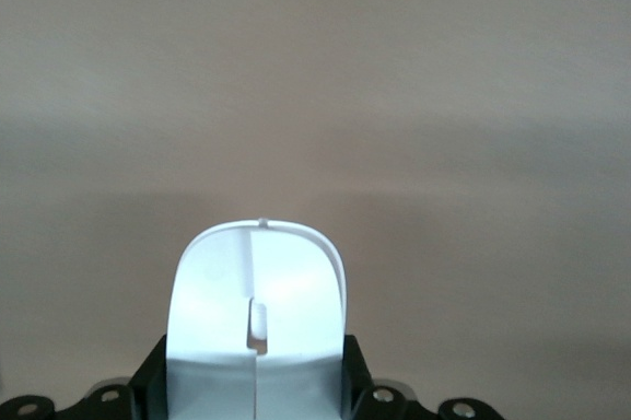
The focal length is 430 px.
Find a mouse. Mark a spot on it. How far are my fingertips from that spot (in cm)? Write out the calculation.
Where the fingertips would meet: at (257, 369), depth ≈ 16.4 cm
Mouse: at (255, 325), depth ≈ 13.0 cm
Forward = object depth − fingertip depth = 13.0 − 16.4 = -3.4 cm
Right of the fingertips ≈ 0.1 cm
Down from the fingertips ≈ -2.7 cm
Total distance = √(forward² + right² + down²) = √((-3.4)² + 0.1² + (-2.7)²) = 4.3 cm
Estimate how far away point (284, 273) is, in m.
0.130
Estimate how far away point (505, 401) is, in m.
0.273
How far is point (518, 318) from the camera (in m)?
0.262
